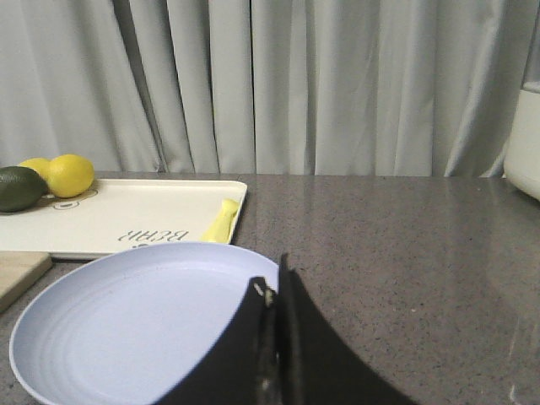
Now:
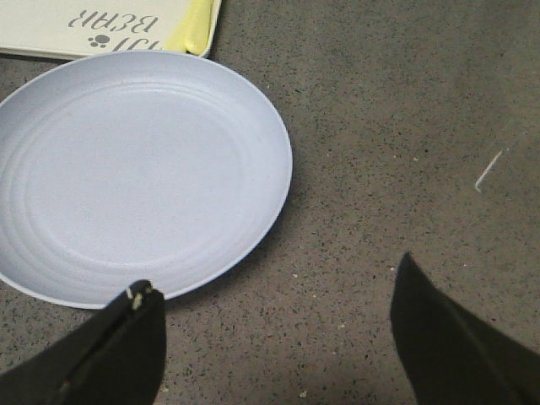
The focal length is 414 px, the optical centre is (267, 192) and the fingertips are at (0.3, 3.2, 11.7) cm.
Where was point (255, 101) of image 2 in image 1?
[267, 270]
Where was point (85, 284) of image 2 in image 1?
out of view
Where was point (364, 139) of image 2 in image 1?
[365, 298]
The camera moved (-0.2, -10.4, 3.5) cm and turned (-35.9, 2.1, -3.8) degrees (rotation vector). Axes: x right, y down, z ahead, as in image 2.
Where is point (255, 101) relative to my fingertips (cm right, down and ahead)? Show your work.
Match in image 1: (267, 270)
Lens distortion: small
Corrected for the turn = (267, 270) rotated by (35.9, -2.1, 3.8) degrees = (254, -4)
Shift in y = -4 - 101 = -105 px
Pixels from centre = -4 - 192 = -196 px
Depth = (focal length * move down - pixels from centre * move ahead) / shift = (414 * (-10.4) - (-196) * 3.5) / (-105) = (-4305.6 - (-686)) / (-105) = -3619.6 / (-105) = 34.5 cm
Right of the camera = (x - centre x) * depth / focal length = (255 - 267) * 34.5 / 414 = -1.0 cm
Down from the camera = (y - centre y) * depth / focal length = (101 - 192) * 34.5 / 414 = -7.6 cm
Offset = (right, down, depth) - fingertips = (-1.0, -7.6, 34.5) - (0.3, 3.2, 11.7) = (-1.3, -10.8, 22.8) cm
If I closed now, would that point be between the fingertips? no
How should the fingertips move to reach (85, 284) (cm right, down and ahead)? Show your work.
Match in image 1: out of view, so can't triangulate
Depth ≈ 25.9 cm
Right of the camera ≈ -11.2 cm
Down from the camera ≈ 5.7 cm
Offset = (right, down, depth) - fingertips = (-11.2, 5.7, 25.9) - (0.3, 3.2, 11.7) = (-11.5, 2.5, 14.2) cm
If I closed now, would that point be between the fingertips? no
